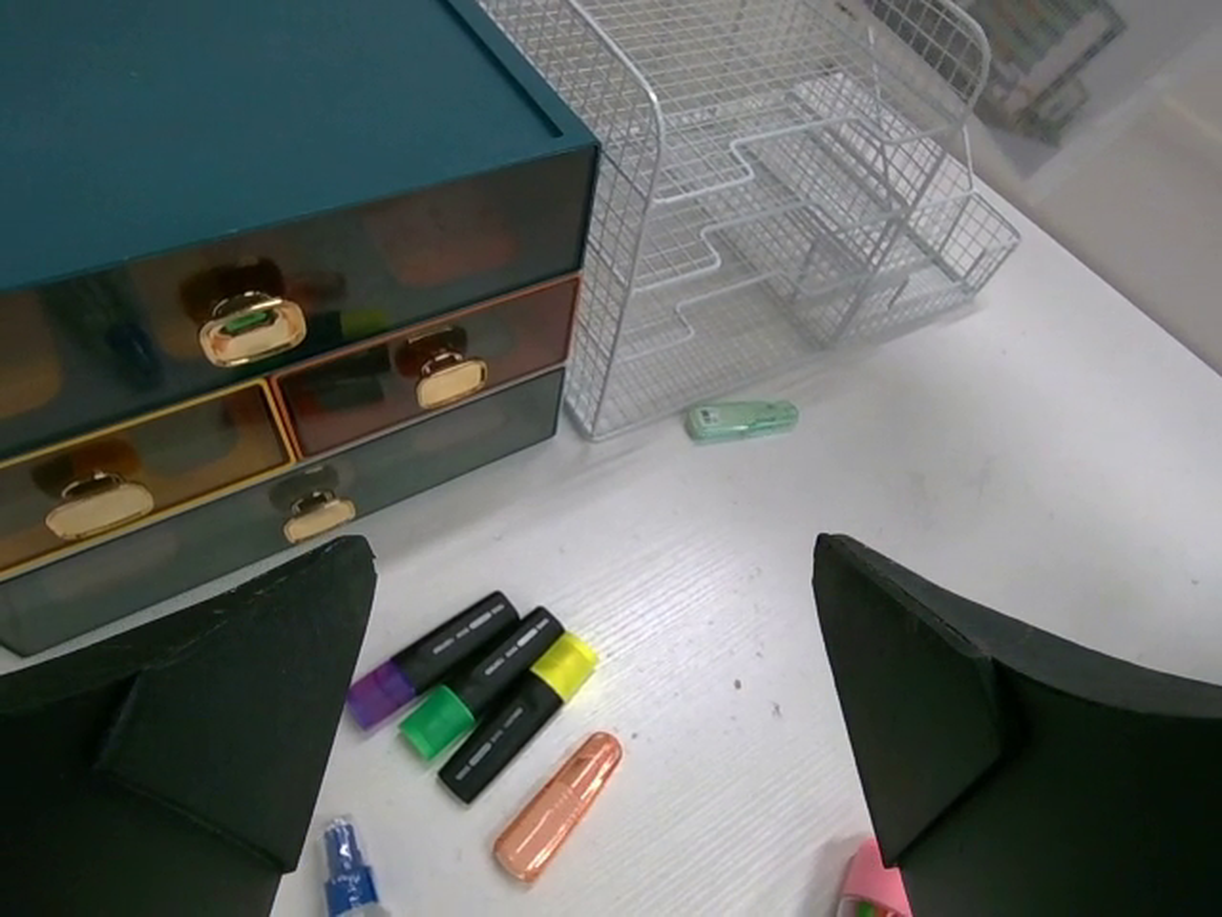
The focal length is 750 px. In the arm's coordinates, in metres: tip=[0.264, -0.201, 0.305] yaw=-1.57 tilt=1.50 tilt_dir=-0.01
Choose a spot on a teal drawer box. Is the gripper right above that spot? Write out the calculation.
Teal drawer box: pixel (69, 597)
Going straight down, the gripper lands at: (527, 818)
Offset right in the picture ≈ -0.237 m
Offset up in the picture ≈ 0.089 m
Picture right, in the arm's axes = (cos(yaw), sin(yaw)) = (cos(-1.57), sin(-1.57)) = (0.001, -1.000)
Picture up, in the arm's axes = (-sin(yaw), cos(yaw)) = (1.000, 0.001)
Move = offset right × picture right + offset up × picture up = -0.237 × (0.001, -1.000) + 0.089 × (1.000, 0.001) = (0.089, 0.237) m
New position = tip + move = (0.264, -0.201) + (0.089, 0.237) = (0.353, 0.036) m
Length of the move = √(0.089² + 0.237²) = 0.253 m
Lined up (within 0.02 m)? 0.253 ≥ 0.02, so no
